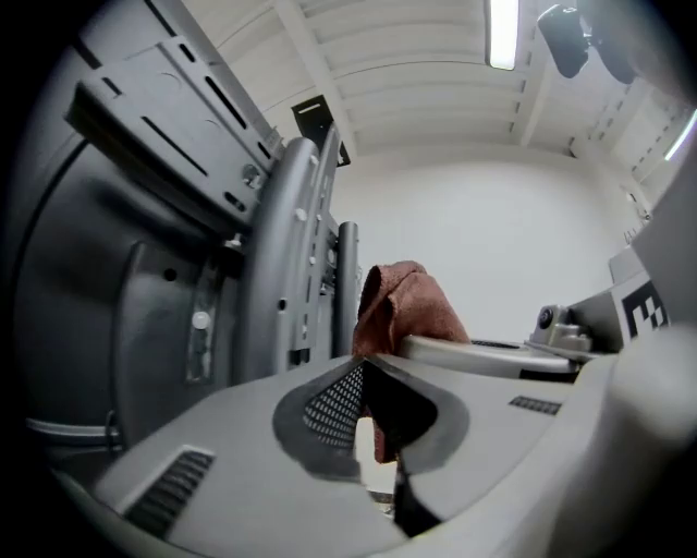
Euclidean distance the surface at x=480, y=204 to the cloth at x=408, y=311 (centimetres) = 118
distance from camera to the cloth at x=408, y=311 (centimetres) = 10
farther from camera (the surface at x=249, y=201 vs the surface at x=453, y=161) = surface at x=453, y=161
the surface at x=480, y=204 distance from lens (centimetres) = 84
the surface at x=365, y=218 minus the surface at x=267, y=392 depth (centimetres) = 90
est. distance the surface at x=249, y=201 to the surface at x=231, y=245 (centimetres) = 5
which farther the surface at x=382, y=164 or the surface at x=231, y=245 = surface at x=382, y=164
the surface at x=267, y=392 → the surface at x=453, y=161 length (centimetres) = 160
